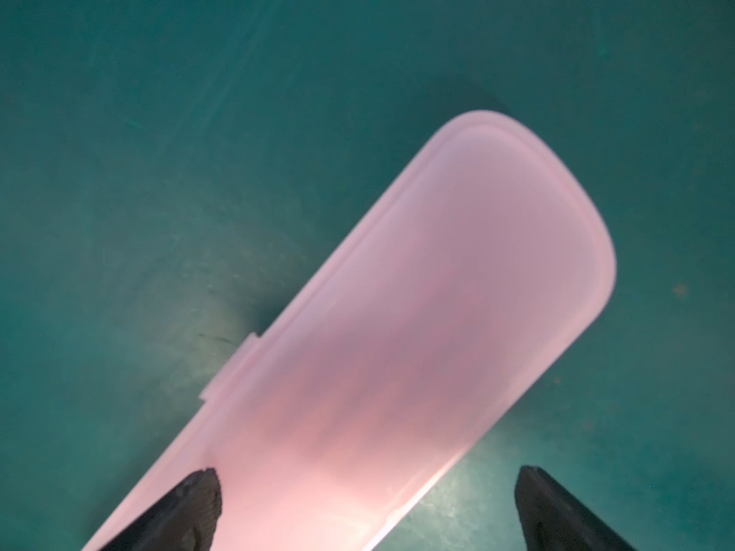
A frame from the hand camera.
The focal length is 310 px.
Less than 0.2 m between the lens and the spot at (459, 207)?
yes
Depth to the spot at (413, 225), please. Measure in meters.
about 0.102 m
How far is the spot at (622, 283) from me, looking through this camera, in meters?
about 0.110 m
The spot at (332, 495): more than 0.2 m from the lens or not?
no
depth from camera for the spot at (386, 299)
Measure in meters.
about 0.104 m
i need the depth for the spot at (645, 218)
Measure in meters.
about 0.108 m
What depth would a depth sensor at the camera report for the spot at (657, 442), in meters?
about 0.119 m
